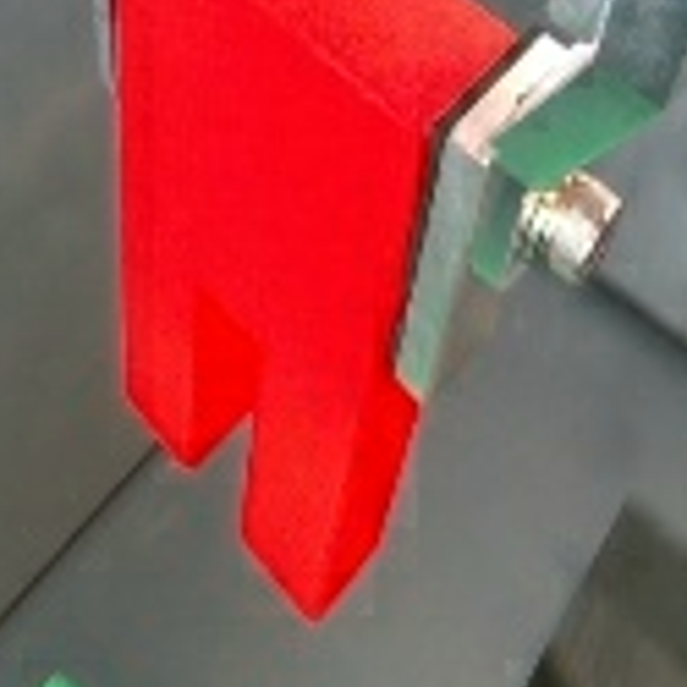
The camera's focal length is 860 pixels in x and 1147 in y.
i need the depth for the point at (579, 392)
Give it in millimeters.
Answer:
527mm.
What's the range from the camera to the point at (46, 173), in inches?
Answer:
16.8in.
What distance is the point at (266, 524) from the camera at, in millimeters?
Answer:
188mm.
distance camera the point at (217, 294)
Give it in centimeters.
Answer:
16.5cm.
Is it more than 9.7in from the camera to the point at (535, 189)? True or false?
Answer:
False.
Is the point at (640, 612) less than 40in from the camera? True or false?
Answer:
True.
